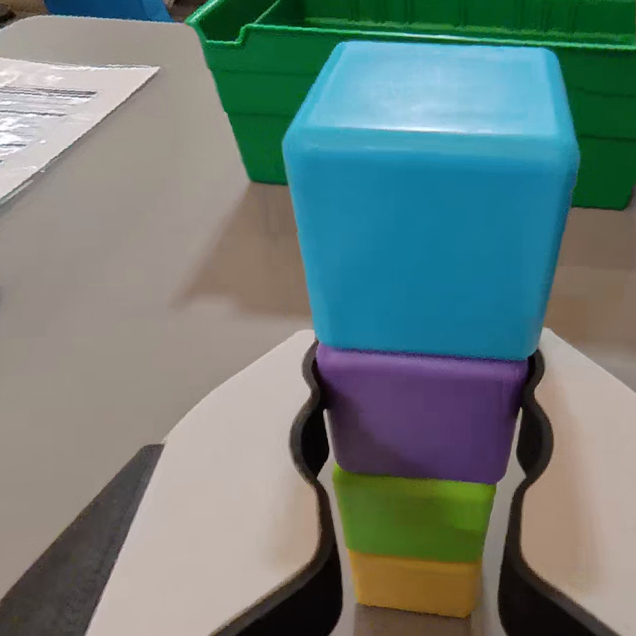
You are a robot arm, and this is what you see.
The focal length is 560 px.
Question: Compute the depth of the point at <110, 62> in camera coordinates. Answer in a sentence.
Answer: I'd estimate 63.7 centimetres.

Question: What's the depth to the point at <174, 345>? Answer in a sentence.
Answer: It's about 30.7 centimetres away.

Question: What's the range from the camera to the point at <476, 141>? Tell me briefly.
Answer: Maybe 7.7 centimetres.

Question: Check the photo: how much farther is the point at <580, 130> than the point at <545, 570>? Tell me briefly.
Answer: 26.5 centimetres.

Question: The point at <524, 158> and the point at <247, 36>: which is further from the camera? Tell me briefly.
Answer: The point at <247, 36>, by depth.

